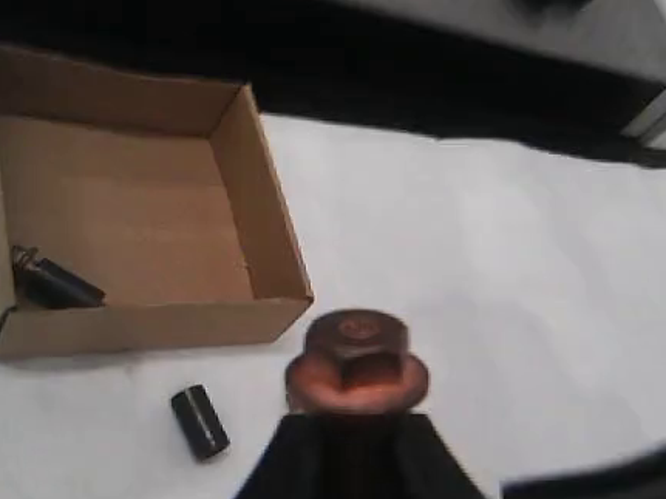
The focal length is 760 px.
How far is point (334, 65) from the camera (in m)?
0.602
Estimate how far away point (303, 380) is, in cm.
10.2
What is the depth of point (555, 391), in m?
0.538
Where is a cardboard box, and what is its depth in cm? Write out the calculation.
Position in the image: (136, 178)
Endpoints: (128, 73), (146, 349)
Span in pixels = √((146 − 128)² + (349 − 73)²) = 277 px
Actual span ≈ 15.5 cm
Depth = focal length × actual span / span in pixels = 760 × 15.5 / 277 = 42.5 cm
